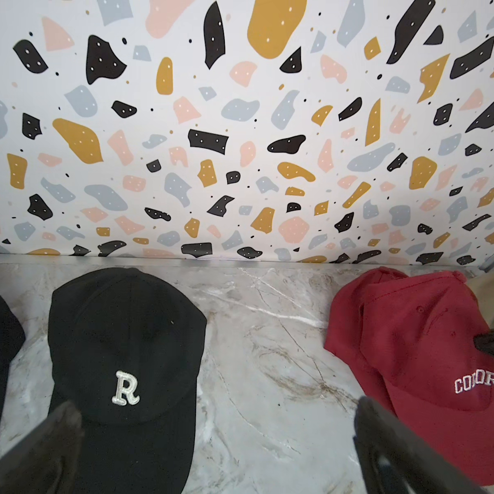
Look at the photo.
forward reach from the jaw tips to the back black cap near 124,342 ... 6 inches
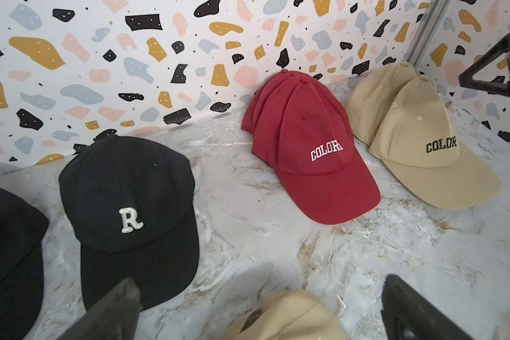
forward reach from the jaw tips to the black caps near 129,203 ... 8 inches
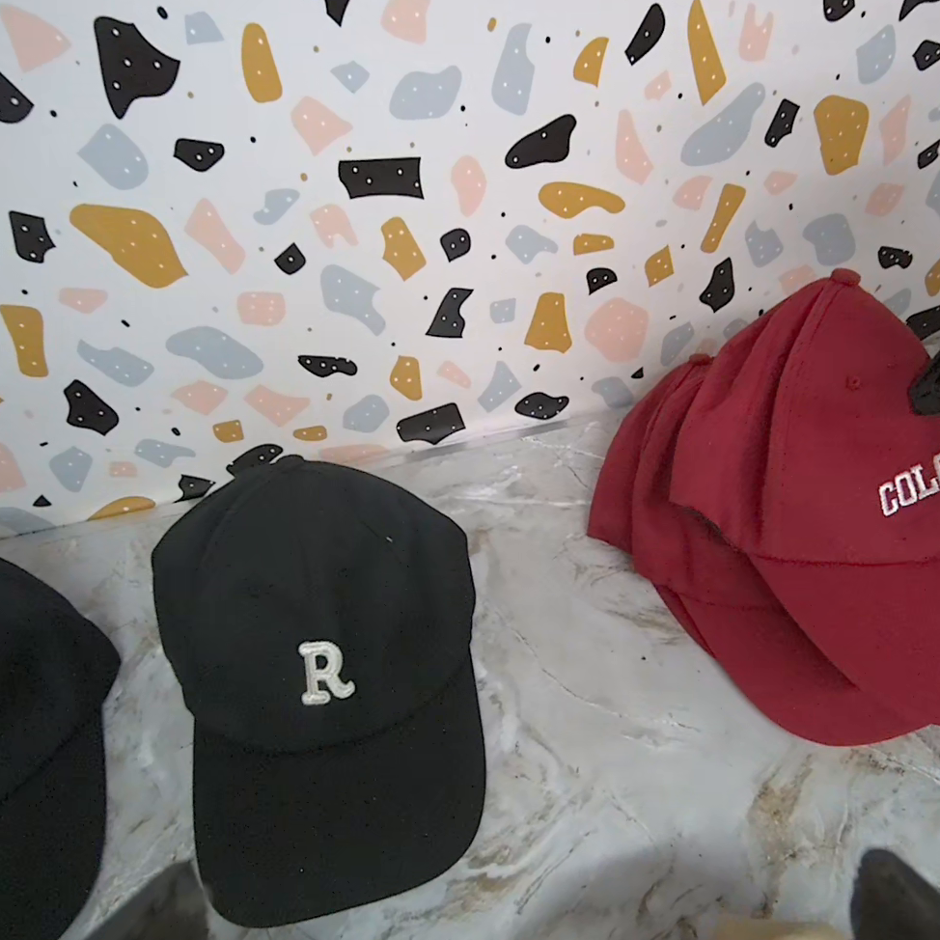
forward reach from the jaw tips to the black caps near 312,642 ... 9 inches
